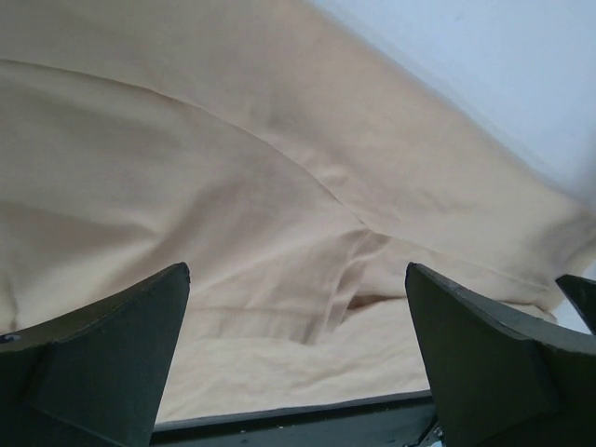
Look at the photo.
**Question:** In this wrist-cam shot, is the tan cloth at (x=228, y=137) on the left or the right side of the fingers?
**Answer:** left

**Question:** how far is the tan cloth in front of gripper along the direction its pointing
(in cm)
**Answer:** 7 centimeters

